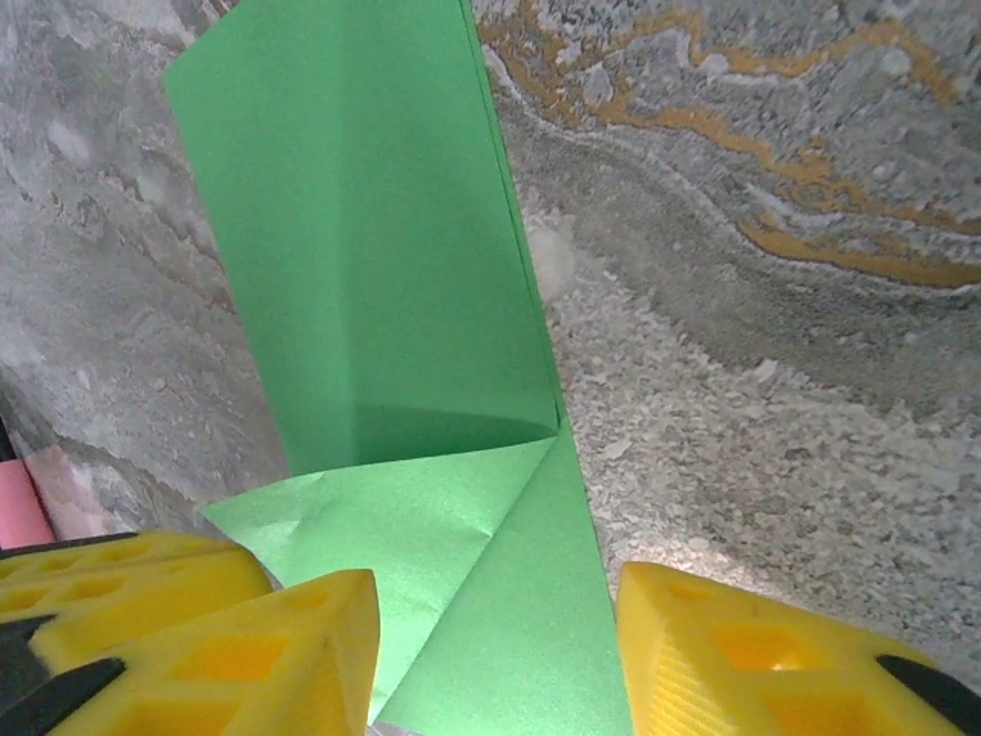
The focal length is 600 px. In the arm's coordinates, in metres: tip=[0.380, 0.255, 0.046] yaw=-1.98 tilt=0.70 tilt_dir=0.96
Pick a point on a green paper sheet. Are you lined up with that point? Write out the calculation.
Green paper sheet: at (339, 121)
Spot straight below the gripper: (590, 519)
Error right in the picture: about -0.060 m
Error up in the picture: about 0.074 m
Picture right, in the arm's axes = (cos(yaw), sin(yaw)) = (cos(-1.98), sin(-1.98)) = (-0.398, -0.917)
Picture up, in the arm's axes = (-sin(yaw), cos(yaw)) = (0.917, -0.398)
Move = error right * picture right + error up * picture up = -0.060 * (-0.398, -0.917) + 0.074 * (0.917, -0.398) = (0.092, 0.026) m
Target = tip + move = (0.380, 0.255) + (0.092, 0.026) = (0.472, 0.281) m
Length of the move = sqrt(0.092^2 + 0.026^2) = 0.096 m
Lined up (within 0.02 m)? 0.096 >= 0.02, so no
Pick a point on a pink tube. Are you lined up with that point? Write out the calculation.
Pink tube: at (25, 525)
Spot straight below the gripper: (590, 519)
Error right in the picture: about -0.409 m
Error up in the picture: about -0.150 m
Picture right, in the arm's axes = (cos(yaw), sin(yaw)) = (cos(-1.98), sin(-1.98)) = (-0.398, -0.917)
Picture up, in the arm's axes = (-sin(yaw), cos(yaw)) = (0.917, -0.398)
Move = error right * picture right + error up * picture up = -0.409 * (-0.398, -0.917) + (-0.150) * (0.917, -0.398) = (0.025, 0.435) m
Target = tip + move = (0.380, 0.255) + (0.025, 0.435) = (0.405, 0.690) m
Length of the move = sqrt(0.025^2 + 0.435^2) = 0.436 m
Lined up (within 0.02 m)? 0.436 >= 0.02, so no
